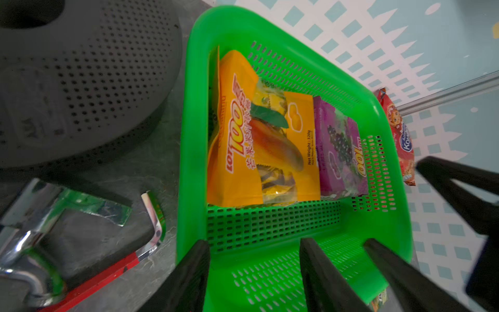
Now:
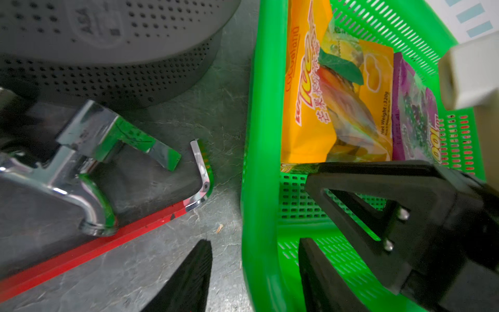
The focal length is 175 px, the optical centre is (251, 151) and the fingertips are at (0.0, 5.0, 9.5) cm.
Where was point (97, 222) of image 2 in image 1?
[43, 292]
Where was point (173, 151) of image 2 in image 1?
[123, 207]
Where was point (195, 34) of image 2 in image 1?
[134, 117]
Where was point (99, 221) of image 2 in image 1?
[46, 291]
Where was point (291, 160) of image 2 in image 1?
[225, 204]
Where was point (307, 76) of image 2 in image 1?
[238, 130]
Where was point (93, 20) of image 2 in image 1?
[38, 126]
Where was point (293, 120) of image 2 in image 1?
[225, 170]
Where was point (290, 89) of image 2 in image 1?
[221, 146]
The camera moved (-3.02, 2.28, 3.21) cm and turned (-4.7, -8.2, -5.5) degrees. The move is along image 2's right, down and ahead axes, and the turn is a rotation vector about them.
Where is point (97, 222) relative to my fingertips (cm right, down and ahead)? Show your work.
Same point in image 1: (43, 292)
Lens distortion: small, but non-square pixels can throw off triangulation
Depth by eye ≈ 10.4 cm
Right of the camera ≈ -9.2 cm
Down from the camera ≈ 4.0 cm
From the fingertips = (right, down, depth) - fingertips = (-9.2, 4.0, 10.4) - (0.0, 5.0, 9.5) = (-9.2, -1.0, 0.9) cm
If I closed now, would that point be between the fingertips? no
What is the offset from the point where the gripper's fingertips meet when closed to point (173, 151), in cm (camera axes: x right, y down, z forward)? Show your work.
Same point in image 1: (123, 207)
Lens distortion: small, but non-square pixels can throw off triangulation
Depth by eye ≈ 13.9 cm
Right of the camera = (x - centre x) * depth / focal length = (173 - 251) * 13.9 / 175 = -6.2 cm
Down from the camera = (y - centre y) * depth / focal length = (151 - 151) * 13.9 / 175 = 0.0 cm
From the fingertips = (right, down, depth) - fingertips = (-6.2, 0.0, 13.9) - (0.0, 5.0, 9.5) = (-6.2, -5.0, 4.4) cm
If I closed now, would that point be between the fingertips? no
